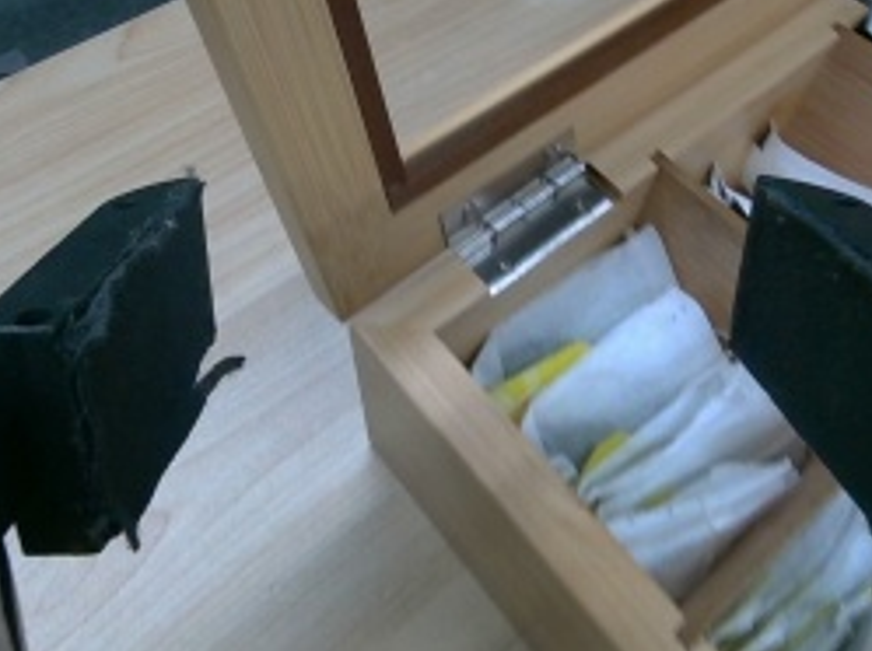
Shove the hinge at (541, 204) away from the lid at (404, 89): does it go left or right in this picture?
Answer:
right
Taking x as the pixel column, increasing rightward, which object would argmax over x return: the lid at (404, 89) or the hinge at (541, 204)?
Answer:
the hinge
